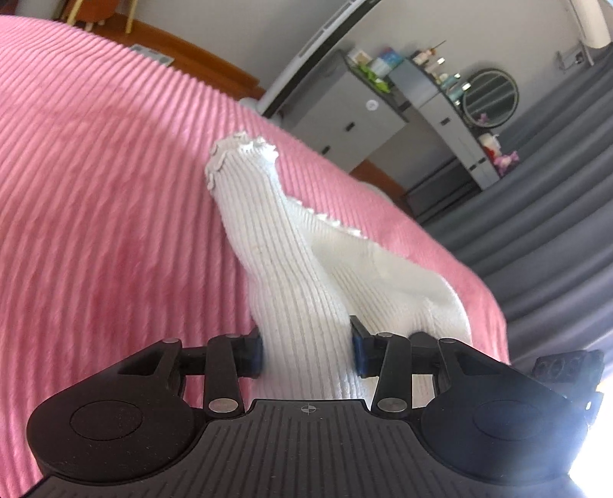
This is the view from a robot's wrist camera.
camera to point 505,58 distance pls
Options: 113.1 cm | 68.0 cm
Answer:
113.1 cm
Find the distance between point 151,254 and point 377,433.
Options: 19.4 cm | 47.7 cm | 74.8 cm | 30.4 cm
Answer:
19.4 cm
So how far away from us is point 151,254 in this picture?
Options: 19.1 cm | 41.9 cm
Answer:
19.1 cm
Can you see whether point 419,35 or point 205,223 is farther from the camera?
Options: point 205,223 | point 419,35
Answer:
point 419,35
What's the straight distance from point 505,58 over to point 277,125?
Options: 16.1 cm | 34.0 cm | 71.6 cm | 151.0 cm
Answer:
151.0 cm
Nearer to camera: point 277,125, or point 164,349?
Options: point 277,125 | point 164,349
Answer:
point 164,349
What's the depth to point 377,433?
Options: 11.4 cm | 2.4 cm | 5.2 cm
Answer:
5.2 cm
